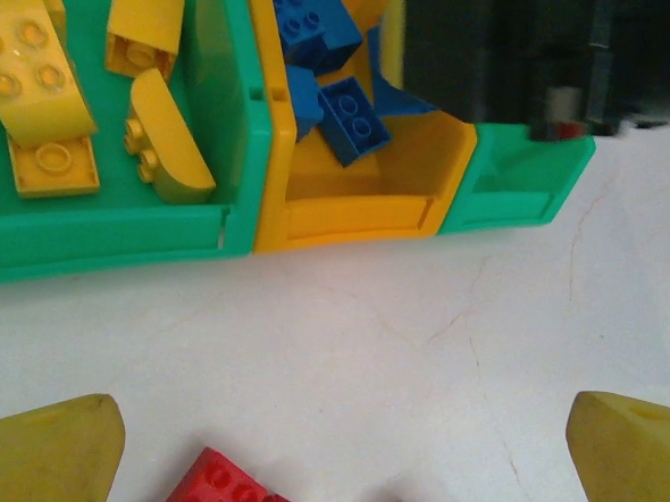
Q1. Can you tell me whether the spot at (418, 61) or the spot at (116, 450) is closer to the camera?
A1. Should be the spot at (116, 450).

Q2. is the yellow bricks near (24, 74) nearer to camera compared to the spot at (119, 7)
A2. yes

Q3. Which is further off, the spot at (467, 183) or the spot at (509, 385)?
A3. the spot at (509, 385)

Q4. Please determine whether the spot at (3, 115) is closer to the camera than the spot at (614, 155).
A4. yes

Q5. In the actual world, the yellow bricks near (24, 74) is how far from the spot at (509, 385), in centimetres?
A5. About 33.3 cm, straight-line.

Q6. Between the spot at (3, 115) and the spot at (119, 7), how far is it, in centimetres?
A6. The distance is about 7.5 cm.

